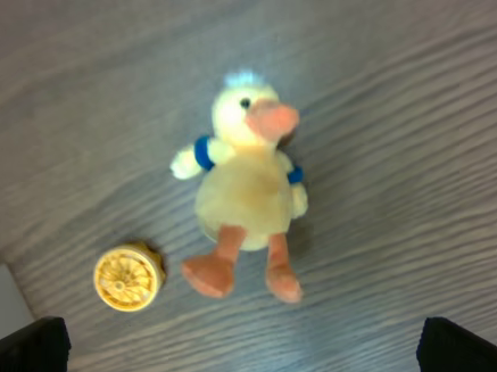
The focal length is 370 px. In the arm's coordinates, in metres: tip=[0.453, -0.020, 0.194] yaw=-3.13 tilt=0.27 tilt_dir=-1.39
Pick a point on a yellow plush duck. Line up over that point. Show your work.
Yellow plush duck: pixel (253, 195)
Where the gripper would land: (249, 226)
Offset right in the image ≈ 0.002 m
Offset up in the image ≈ 0.019 m
Image right, in the arm's axes = (cos(yaw), sin(yaw)) = (cos(-3.13), sin(-3.13)) = (-1.000, -0.012)
Image up, in the arm's axes = (-sin(yaw), cos(yaw)) = (0.012, -1.000)
Move = offset right * image right + offset up * image up = 0.002 * (-1.000, -0.012) + 0.019 * (0.012, -1.000) = (-0.002, -0.019) m
Goal = tip + move = (0.453, -0.020) + (-0.002, -0.019) = (0.451, -0.039) m
Length of the move = sqrt((-0.002)^2 + (-0.019)^2) = 0.019 m
Lined up before moving (within 0.02 m)? 0.019 < 0.02, so yes
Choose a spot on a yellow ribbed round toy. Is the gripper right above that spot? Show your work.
Yellow ribbed round toy: pixel (129, 271)
Where the gripper would land: (249, 226)
Offset right in the image ≈ -0.093 m
Offset up in the image ≈ -0.048 m
Image right, in the arm's axes = (cos(yaw), sin(yaw)) = (cos(-3.13), sin(-3.13)) = (-1.000, -0.012)
Image up, in the arm's axes = (-sin(yaw), cos(yaw)) = (0.012, -1.000)
Move = offset right * image right + offset up * image up = -0.093 * (-1.000, -0.012) + (-0.048) * (0.012, -1.000) = (0.092, 0.049) m
Goal = tip + move = (0.453, -0.020) + (0.092, 0.049) = (0.545, 0.029) m
Length of the move = sqrt(0.092^2 + 0.049^2) = 0.104 m
Lined up (within 0.02 m)? 0.104 >= 0.02, so no
